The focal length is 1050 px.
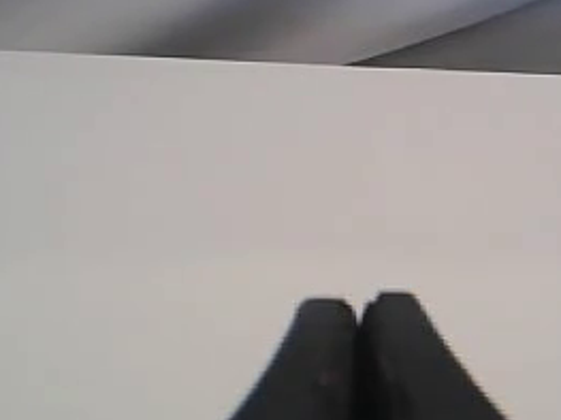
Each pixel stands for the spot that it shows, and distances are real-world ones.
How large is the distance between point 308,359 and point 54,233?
44.7 cm

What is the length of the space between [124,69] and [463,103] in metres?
0.23

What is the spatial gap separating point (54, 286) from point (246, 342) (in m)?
0.10

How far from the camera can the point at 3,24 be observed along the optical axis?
38.71 inches

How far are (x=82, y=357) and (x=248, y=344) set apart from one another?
6.9cm

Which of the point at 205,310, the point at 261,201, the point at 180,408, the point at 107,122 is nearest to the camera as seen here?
the point at 180,408

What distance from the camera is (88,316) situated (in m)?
0.47

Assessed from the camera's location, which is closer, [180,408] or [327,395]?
[327,395]

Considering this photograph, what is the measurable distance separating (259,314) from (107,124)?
21.7 centimetres

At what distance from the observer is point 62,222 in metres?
0.54

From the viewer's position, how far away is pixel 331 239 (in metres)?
0.52

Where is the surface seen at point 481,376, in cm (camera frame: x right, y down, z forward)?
(8.1, 6.7, 42.7)

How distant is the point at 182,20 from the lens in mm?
961

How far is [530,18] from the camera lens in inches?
36.67

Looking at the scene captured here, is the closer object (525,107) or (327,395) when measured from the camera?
(327,395)

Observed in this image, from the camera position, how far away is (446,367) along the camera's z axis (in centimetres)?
9.9

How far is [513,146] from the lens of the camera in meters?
0.60

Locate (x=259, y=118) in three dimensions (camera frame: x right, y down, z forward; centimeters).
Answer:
(-1.3, -5.6, 64.3)

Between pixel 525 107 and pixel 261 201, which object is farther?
pixel 525 107

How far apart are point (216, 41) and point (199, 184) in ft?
1.38

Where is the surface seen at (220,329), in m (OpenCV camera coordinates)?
(-0.025, 0.051, 0.461)

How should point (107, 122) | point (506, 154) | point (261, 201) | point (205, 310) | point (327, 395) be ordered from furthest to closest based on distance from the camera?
point (107, 122) → point (506, 154) → point (261, 201) → point (205, 310) → point (327, 395)

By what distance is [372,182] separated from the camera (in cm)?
56.8
